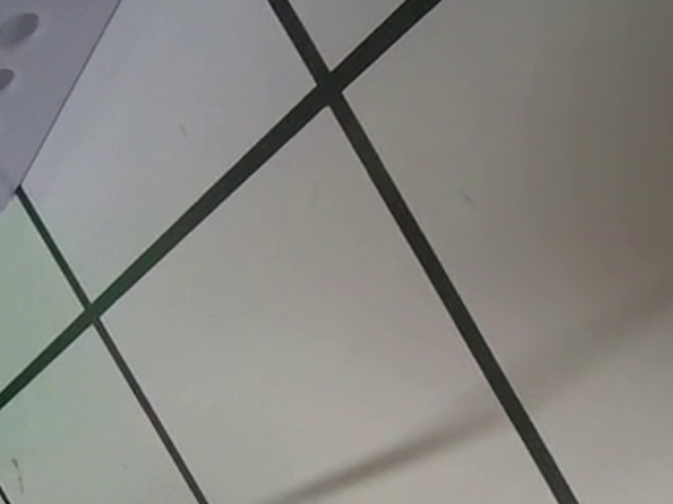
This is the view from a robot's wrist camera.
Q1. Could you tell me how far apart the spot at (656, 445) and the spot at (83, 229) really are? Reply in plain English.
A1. 14 centimetres or so.

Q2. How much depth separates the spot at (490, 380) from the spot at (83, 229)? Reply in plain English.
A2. Close to 6 centimetres.

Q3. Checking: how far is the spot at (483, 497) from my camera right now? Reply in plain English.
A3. That's 14 centimetres.

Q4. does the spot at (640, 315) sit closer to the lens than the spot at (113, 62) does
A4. yes

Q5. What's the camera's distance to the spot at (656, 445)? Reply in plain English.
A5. The camera is 12 centimetres from the spot at (656, 445).

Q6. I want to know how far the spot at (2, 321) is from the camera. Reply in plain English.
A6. About 24 centimetres from the camera.

